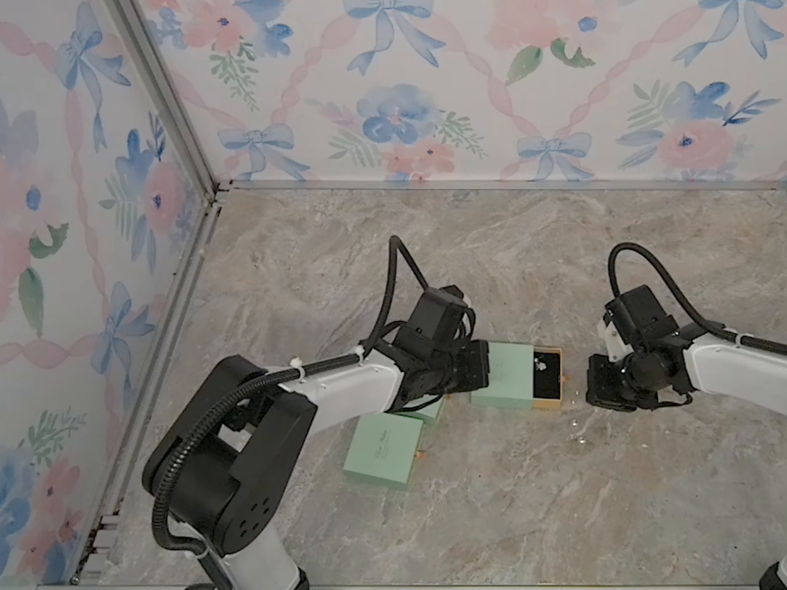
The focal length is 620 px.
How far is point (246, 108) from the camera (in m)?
1.13
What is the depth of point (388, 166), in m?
1.24
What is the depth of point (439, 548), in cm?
81.8
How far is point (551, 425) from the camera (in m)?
0.93
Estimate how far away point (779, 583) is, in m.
0.66
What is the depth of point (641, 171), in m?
1.26
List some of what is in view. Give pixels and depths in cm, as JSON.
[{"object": "small green jewelry box", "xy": [382, 449], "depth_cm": 86.5}, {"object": "green jewelry box", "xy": [511, 387], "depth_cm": 92.7}, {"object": "green jewelry box", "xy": [428, 407], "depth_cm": 82.6}]
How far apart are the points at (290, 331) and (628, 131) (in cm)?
71.4
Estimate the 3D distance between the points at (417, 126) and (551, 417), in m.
0.58
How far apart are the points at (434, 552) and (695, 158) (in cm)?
86.6
